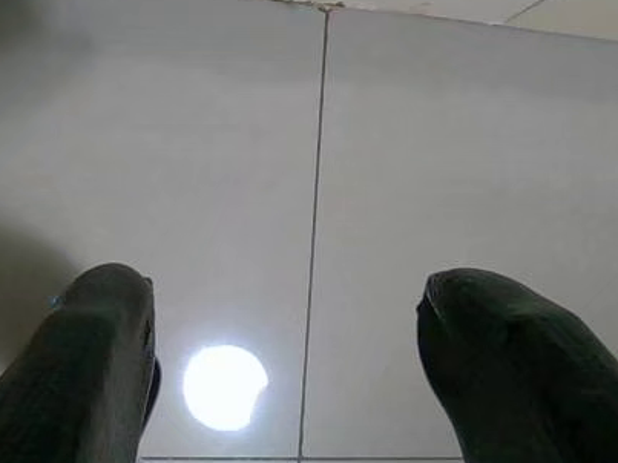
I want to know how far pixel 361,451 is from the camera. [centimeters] 73.1 centimeters.
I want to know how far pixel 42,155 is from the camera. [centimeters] 63.1 centimeters.
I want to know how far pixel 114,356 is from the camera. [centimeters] 6.9 centimeters.
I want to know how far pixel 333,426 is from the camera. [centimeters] 72.3 centimeters.
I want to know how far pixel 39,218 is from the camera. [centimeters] 63.2 centimeters.
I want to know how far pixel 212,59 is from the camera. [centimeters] 68.1 centimeters.
